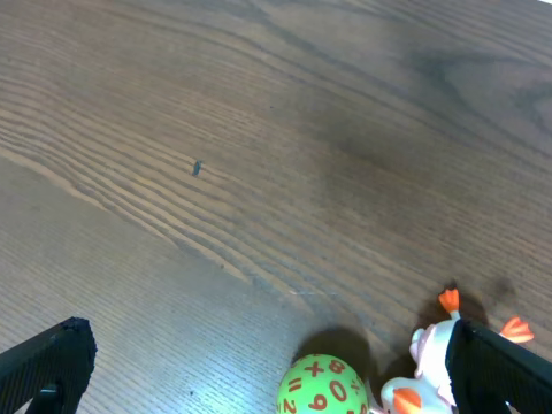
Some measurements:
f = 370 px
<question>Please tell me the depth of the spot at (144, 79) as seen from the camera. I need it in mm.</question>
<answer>The camera is 381 mm from the spot at (144, 79).</answer>
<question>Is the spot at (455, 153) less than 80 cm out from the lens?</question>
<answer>yes</answer>
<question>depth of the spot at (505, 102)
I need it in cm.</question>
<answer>That's 34.0 cm.</answer>
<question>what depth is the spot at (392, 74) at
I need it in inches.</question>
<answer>Looks like 14.0 in.</answer>
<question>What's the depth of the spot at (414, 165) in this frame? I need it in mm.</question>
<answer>336 mm.</answer>
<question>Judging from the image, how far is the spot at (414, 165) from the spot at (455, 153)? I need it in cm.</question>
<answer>Approximately 3.7 cm.</answer>
